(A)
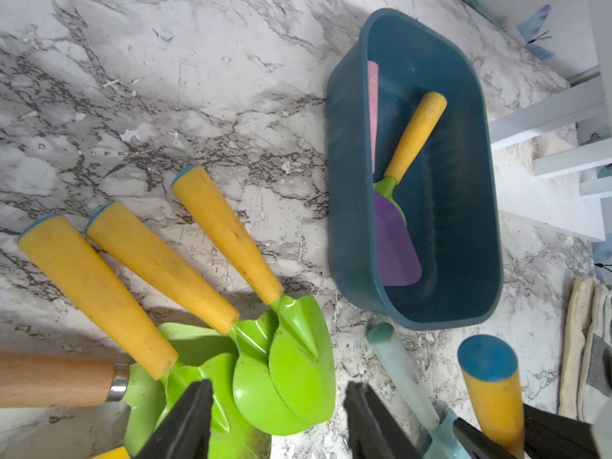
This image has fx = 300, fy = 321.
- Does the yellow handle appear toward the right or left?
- left
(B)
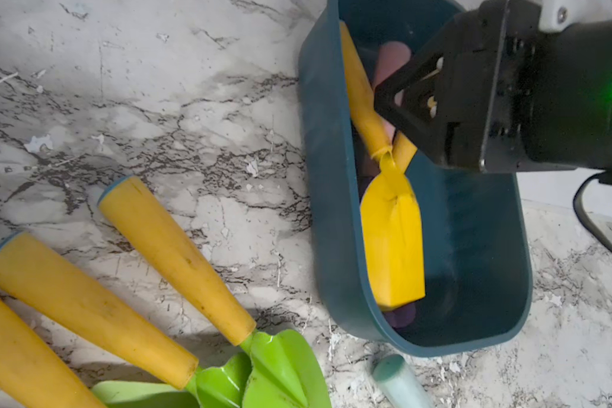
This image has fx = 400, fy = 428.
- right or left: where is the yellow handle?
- left
